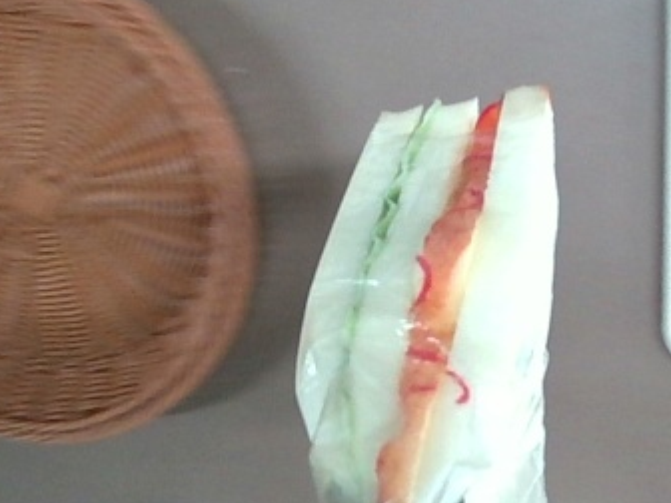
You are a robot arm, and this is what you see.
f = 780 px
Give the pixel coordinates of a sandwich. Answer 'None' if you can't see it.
[438, 360]
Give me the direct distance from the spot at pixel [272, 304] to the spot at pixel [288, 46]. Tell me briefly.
Straight line: 16.1 cm.
